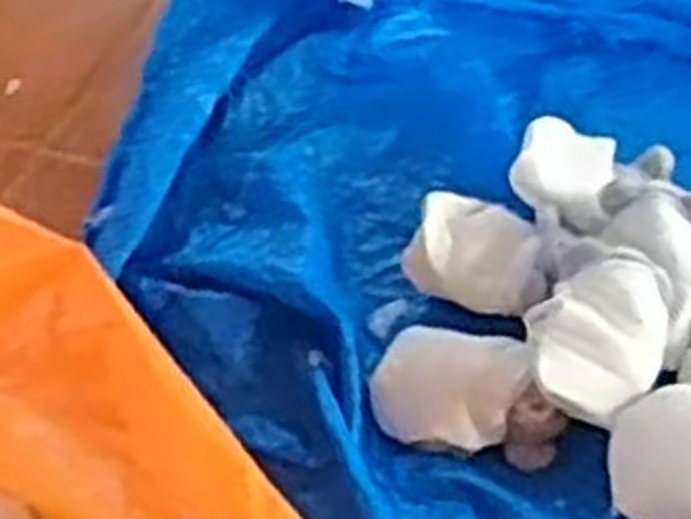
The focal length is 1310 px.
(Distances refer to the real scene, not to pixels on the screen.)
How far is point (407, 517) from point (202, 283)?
13.21 inches

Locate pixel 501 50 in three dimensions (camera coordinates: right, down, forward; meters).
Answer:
(0.184, -0.248, 1.541)

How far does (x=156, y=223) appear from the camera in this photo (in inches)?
54.38

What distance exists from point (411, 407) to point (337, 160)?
34.4cm

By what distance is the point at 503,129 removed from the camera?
58.48 inches

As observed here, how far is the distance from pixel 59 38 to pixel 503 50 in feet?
1.817

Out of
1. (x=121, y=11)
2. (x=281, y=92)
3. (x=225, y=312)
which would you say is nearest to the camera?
(x=225, y=312)

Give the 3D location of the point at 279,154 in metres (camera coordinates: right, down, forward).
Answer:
(-0.071, -0.114, 1.442)

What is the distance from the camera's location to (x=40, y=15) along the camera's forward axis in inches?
67.01

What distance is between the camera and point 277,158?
143.9cm

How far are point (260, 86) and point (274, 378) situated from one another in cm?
37.9

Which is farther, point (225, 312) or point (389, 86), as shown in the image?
point (389, 86)

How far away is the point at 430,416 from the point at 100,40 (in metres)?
0.726

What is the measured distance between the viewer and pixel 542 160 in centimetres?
133.4

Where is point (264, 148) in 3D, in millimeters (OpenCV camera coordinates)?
(-87, -122, 1452)

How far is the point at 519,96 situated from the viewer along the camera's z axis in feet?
4.971

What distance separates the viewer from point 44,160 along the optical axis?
1561 millimetres

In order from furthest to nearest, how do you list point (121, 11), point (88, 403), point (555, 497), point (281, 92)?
1. point (121, 11)
2. point (281, 92)
3. point (555, 497)
4. point (88, 403)

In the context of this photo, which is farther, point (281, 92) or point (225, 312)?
point (281, 92)

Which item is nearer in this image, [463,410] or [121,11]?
[463,410]

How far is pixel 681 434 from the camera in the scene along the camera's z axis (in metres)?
1.102

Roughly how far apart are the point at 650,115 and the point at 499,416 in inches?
18.81

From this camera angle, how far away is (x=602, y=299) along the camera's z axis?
1193mm
